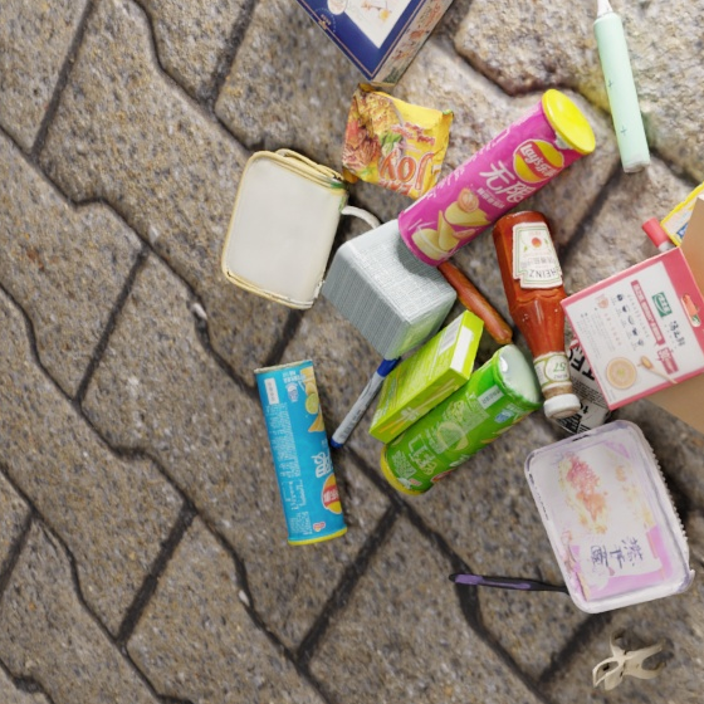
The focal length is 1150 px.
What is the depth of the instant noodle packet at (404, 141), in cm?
123.1
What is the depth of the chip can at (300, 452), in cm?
136.1
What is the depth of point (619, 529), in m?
1.107
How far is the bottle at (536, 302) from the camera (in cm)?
112.5
